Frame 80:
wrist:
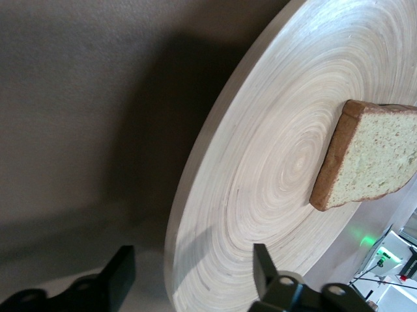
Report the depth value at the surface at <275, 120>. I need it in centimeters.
17
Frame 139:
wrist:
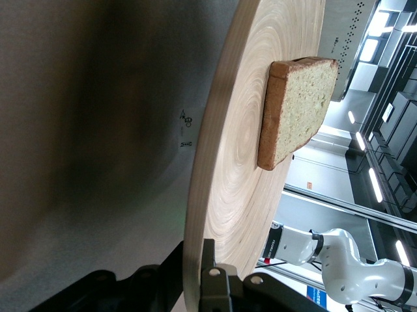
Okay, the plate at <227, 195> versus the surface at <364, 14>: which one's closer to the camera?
plate at <227, 195>
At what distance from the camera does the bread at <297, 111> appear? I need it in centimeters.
19
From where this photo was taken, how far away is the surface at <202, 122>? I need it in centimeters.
11
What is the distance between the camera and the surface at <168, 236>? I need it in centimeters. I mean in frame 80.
11
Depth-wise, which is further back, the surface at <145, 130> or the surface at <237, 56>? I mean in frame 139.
surface at <145, 130>
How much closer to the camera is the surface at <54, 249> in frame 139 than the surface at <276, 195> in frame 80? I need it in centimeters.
11
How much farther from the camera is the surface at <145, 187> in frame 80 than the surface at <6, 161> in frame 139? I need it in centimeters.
6
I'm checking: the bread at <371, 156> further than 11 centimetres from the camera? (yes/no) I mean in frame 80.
yes
